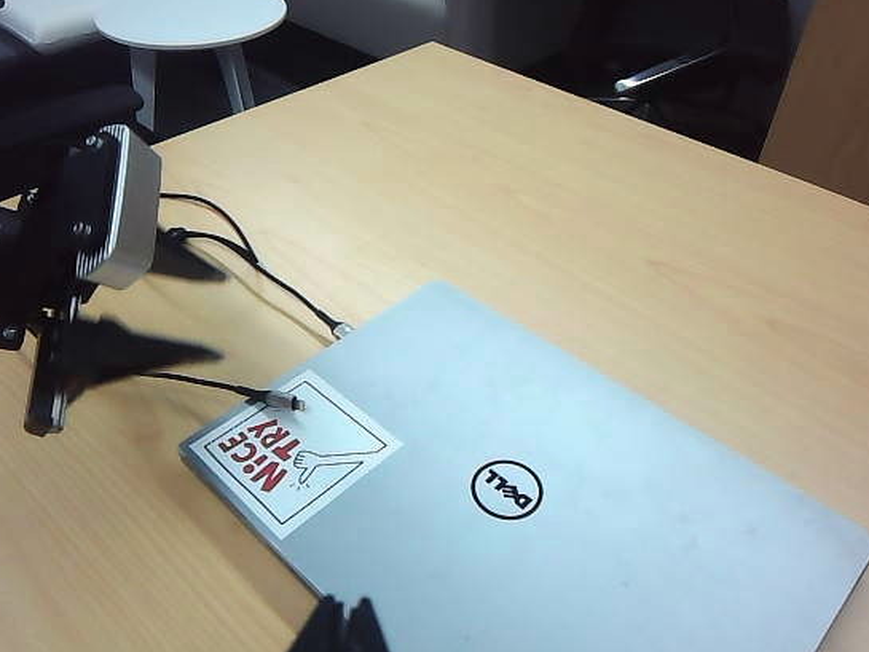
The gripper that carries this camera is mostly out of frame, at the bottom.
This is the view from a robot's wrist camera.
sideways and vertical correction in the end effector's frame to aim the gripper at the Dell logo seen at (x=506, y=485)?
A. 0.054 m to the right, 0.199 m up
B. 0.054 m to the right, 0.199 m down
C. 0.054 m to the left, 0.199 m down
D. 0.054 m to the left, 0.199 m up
B
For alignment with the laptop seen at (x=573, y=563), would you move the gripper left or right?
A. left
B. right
B
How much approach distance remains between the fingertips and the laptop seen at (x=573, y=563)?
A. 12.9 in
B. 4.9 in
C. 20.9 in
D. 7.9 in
D
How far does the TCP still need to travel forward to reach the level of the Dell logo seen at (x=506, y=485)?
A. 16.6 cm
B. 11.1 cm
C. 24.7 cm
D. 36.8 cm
C
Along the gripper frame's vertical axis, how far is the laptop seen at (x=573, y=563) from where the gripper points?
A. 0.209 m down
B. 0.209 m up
A
